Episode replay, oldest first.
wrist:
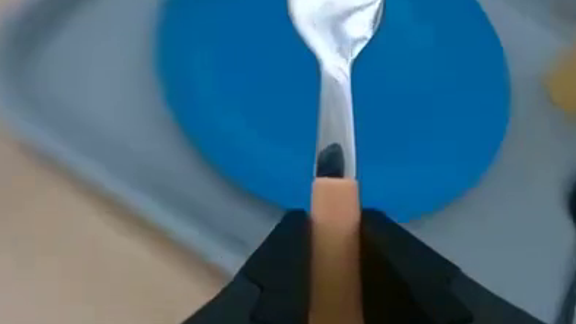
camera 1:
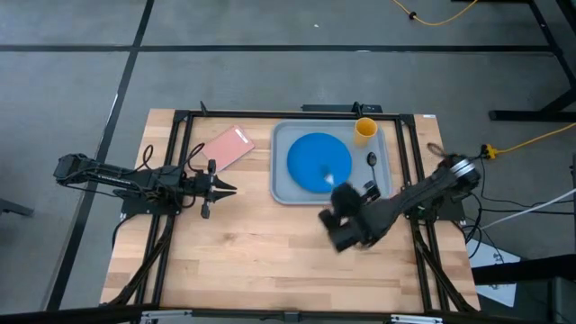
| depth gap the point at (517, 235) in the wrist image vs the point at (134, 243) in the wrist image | 5.0 cm |
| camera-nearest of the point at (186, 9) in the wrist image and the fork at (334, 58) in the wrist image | The fork at (334, 58) in the wrist image |
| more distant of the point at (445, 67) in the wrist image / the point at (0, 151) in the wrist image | The point at (445, 67) in the wrist image |
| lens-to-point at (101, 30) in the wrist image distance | 32.7 cm |
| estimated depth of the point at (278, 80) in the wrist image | 33.8 cm |
